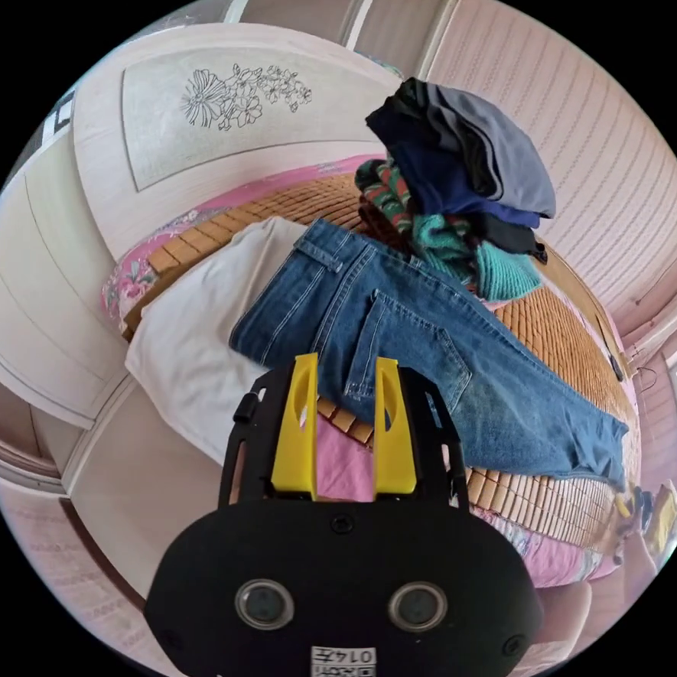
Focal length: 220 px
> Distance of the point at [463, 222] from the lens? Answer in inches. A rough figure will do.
About 9 in from the camera.
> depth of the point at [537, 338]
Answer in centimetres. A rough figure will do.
Depth: 39 cm.
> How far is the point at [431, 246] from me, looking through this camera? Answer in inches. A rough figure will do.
Close to 10 in.
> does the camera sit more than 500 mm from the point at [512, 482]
No
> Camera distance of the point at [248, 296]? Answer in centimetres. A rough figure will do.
About 26 cm.
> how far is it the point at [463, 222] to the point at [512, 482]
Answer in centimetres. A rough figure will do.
roughly 37 cm
